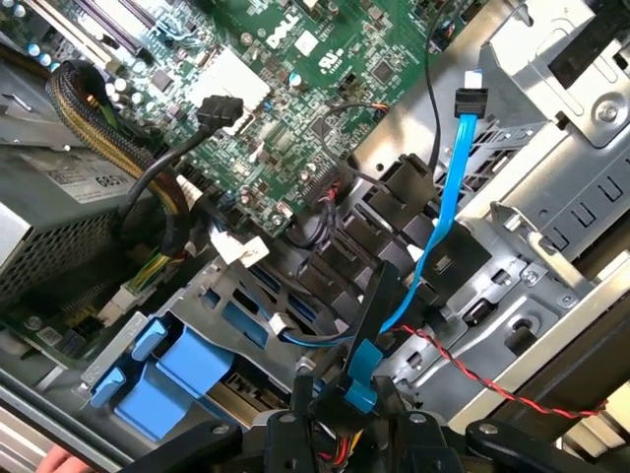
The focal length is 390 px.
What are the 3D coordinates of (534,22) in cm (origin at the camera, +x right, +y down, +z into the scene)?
(11.1, -11.1, 19.4)

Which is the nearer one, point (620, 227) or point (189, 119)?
point (620, 227)

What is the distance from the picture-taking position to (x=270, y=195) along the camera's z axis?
0.296 metres

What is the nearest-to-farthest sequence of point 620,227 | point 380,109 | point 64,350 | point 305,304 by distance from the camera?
point 64,350 < point 620,227 < point 380,109 < point 305,304

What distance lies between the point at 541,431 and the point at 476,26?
0.880ft

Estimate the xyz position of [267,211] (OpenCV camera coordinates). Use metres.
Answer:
(-0.036, -0.023, 0.299)

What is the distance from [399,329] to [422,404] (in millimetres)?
41

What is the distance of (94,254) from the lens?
24.4 cm

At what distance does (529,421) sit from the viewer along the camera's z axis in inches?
6.39

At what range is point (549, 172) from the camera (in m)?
0.212

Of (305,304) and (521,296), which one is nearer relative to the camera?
(521,296)

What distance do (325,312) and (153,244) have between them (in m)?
0.155

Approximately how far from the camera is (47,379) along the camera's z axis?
0.589ft

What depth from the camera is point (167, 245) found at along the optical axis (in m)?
0.234

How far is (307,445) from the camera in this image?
85 millimetres

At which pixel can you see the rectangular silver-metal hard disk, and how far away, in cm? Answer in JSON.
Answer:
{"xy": [246, 402], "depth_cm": 18.4}

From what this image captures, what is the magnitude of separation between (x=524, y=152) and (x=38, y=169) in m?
0.250

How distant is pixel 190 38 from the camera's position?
0.271 metres
